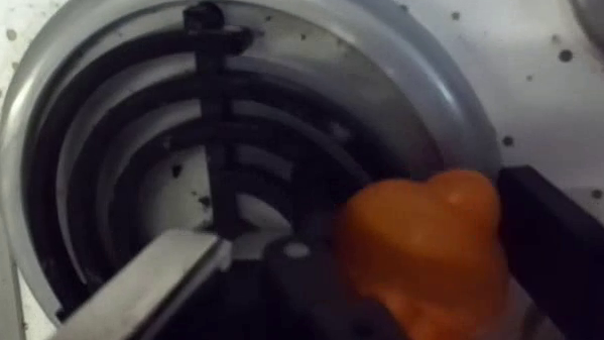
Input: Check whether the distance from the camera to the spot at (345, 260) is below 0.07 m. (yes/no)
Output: no
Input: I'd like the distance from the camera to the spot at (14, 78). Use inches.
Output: approximately 7.5 in
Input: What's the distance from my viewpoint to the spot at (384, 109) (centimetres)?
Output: approximately 16.8 cm
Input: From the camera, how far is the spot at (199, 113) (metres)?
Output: approximately 0.182 m
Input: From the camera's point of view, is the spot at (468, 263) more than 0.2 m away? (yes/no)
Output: no
